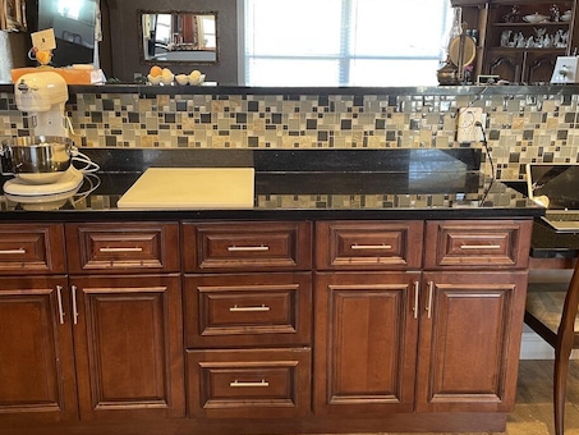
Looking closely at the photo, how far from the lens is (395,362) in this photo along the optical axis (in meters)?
2.02

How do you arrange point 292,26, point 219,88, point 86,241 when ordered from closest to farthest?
point 86,241, point 219,88, point 292,26

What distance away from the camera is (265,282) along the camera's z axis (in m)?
1.91

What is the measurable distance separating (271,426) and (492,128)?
1.37 meters

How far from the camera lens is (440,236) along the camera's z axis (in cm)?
190

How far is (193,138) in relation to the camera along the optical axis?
7.58 ft

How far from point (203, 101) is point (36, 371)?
1088 mm

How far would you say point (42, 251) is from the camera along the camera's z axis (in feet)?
6.00

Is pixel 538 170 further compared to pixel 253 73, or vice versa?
pixel 253 73

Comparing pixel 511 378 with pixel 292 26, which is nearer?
pixel 511 378

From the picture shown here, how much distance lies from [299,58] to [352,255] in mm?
5431

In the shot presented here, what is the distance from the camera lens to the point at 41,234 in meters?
1.81

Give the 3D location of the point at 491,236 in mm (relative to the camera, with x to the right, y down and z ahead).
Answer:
(626, 57, 1913)

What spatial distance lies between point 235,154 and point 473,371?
114cm

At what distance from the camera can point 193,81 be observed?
233cm

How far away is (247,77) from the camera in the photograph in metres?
6.92

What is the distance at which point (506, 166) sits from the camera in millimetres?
2391

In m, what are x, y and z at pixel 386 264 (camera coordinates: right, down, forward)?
(0.30, 0.14, 1.91)

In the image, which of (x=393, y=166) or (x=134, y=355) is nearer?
(x=134, y=355)

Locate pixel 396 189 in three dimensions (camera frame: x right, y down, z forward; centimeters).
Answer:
(37, -9, 210)

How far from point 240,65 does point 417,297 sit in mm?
5274

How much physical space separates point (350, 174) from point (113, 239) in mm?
929

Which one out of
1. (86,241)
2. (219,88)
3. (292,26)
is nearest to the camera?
(86,241)
